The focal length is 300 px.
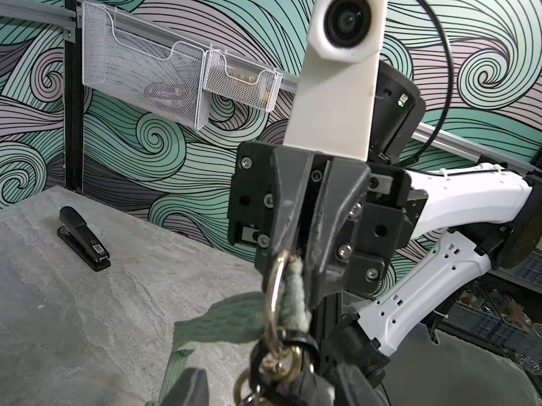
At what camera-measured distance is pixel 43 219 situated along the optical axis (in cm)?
66.8

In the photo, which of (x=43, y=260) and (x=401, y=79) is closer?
(x=401, y=79)

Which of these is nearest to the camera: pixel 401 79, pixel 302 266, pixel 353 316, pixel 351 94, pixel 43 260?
pixel 302 266

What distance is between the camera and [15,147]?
2.174 ft

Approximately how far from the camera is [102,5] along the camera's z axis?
0.609 meters

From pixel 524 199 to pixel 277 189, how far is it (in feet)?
1.362

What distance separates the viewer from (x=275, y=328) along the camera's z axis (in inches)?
3.65

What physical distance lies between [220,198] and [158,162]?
184mm

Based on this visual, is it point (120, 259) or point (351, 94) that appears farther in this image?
point (120, 259)

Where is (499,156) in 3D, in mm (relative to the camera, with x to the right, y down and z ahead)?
(457, -85, 603)

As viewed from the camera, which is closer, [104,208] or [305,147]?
[305,147]

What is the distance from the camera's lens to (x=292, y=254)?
110 millimetres

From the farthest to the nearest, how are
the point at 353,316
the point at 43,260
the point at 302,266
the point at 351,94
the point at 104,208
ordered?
the point at 104,208, the point at 43,260, the point at 353,316, the point at 351,94, the point at 302,266

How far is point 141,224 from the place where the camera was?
75.8 centimetres

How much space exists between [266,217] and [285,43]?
0.555 metres

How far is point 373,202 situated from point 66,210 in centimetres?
66.4

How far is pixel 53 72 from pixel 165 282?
51.8 cm

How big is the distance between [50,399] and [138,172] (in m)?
0.529

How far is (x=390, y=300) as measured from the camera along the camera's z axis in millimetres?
453

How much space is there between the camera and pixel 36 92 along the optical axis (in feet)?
2.192

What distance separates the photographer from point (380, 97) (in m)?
0.229

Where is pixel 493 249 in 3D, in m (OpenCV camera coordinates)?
(0.303, 0.059, 0.408)

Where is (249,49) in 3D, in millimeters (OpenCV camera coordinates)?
(-45, -304, 648)
